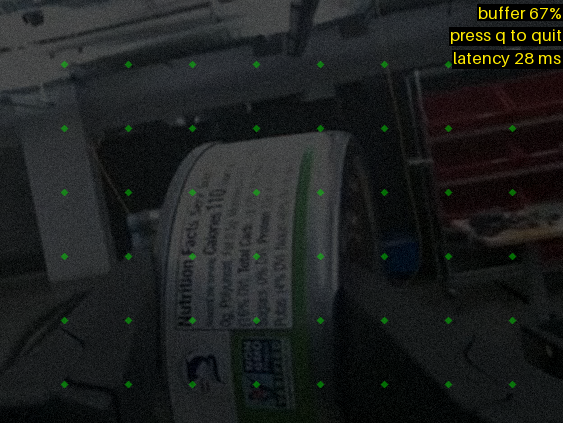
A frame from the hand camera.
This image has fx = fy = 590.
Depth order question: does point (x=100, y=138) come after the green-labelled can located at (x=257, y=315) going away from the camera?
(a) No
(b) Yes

b

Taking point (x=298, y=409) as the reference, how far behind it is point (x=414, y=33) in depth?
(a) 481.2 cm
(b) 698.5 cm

a

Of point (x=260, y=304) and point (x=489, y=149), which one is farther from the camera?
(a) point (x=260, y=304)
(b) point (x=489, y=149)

b

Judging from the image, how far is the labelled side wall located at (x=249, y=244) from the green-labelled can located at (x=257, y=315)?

1.1 cm

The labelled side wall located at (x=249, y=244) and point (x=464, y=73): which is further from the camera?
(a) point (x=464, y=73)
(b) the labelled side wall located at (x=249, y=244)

a

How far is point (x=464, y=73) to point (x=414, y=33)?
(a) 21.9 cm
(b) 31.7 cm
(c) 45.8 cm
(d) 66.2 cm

d

